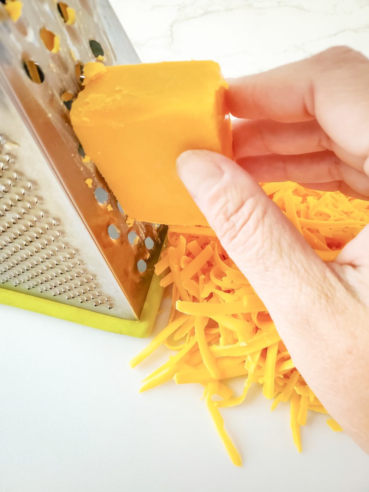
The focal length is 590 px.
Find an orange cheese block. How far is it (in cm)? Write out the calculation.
Pixel: (152, 132)
Opposite edges: (150, 64), (153, 222)
Apparent span = √((153 − 150)² + (222 − 64)²) = 158 px
Actual span ≈ 5.7 cm
Depth = focal length × actual span / apparent span = 590 × 5.7 / 158 = 21.3 cm
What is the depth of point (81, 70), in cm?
22.1
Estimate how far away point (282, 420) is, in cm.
26.3
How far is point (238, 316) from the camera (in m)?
0.276
